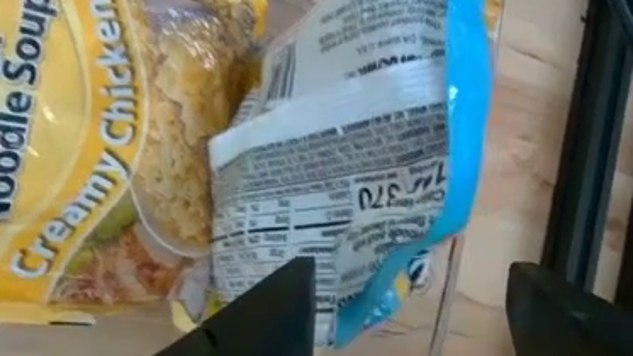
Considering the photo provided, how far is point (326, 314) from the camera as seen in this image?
0.125 meters

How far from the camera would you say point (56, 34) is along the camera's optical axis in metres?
0.168

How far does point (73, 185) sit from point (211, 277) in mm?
50

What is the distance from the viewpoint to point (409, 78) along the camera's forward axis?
0.117 metres

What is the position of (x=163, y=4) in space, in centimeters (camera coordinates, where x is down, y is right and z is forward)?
(-5.7, -5.0, 18.6)

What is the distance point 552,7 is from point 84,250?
0.838 ft

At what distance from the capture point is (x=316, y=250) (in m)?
0.131

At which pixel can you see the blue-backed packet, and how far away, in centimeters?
(364, 119), 12.1 centimeters

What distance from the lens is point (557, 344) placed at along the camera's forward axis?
0.078 m

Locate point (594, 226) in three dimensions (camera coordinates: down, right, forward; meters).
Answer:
(0.025, 0.144, 0.273)

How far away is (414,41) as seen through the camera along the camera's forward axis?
0.388ft

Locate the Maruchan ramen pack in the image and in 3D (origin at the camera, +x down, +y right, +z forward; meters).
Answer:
(7,151), at (-0.007, -0.085, 0.160)

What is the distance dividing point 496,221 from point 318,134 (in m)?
0.172

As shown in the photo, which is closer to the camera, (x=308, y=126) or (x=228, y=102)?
(x=308, y=126)

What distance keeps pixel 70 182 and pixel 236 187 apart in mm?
49

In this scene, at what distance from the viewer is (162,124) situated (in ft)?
0.584

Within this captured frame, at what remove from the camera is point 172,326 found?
0.227m

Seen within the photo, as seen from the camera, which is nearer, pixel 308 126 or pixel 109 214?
pixel 308 126

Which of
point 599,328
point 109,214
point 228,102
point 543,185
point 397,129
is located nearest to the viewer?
point 599,328
